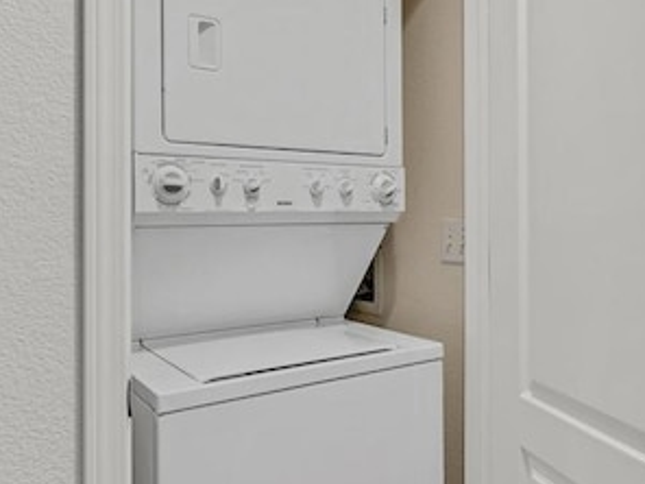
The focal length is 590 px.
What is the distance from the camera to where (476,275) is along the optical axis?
1.38 m

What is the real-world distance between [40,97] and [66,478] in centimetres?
52

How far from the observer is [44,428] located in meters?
0.82

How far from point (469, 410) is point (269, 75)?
0.93 metres

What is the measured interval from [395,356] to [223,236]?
0.48m

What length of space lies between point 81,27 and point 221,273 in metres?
0.73

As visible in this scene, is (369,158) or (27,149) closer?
(27,149)

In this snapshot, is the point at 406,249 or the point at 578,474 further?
the point at 406,249

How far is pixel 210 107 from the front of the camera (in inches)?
49.8

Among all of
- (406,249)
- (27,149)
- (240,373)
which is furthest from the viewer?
(406,249)

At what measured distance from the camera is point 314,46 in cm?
140

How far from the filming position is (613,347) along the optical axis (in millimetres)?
935

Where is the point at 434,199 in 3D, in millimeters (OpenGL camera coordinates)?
(322, 124, -1656)

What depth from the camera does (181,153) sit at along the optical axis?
48.6 inches

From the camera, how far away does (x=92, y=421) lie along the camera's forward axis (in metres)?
0.85

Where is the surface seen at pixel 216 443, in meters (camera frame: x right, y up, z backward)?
(-0.19, -0.37, -1.11)

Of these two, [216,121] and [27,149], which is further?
[216,121]

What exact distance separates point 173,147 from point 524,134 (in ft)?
2.35

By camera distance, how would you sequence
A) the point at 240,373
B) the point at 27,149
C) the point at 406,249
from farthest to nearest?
the point at 406,249
the point at 240,373
the point at 27,149

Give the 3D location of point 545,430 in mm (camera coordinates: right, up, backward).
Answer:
(430, -358, -1127)

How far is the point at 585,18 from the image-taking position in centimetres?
97

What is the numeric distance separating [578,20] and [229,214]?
0.79 m

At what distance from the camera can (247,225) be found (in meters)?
1.40
